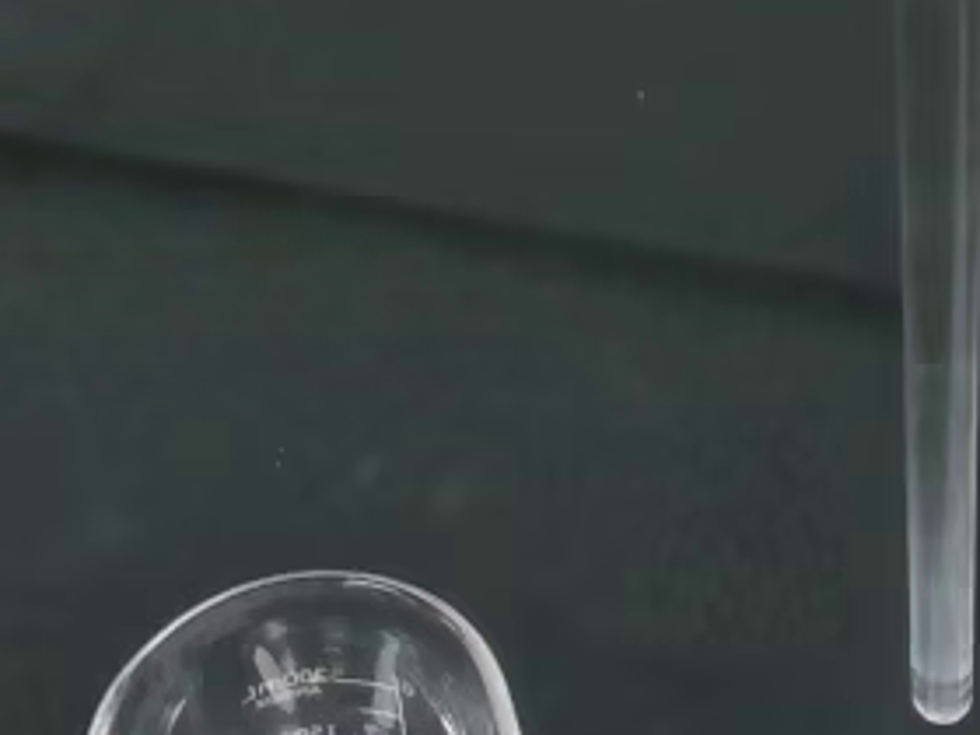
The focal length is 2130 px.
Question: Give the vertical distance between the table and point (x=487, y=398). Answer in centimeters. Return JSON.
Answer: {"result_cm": 0.0}

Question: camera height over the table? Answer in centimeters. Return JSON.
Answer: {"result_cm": 39.2}

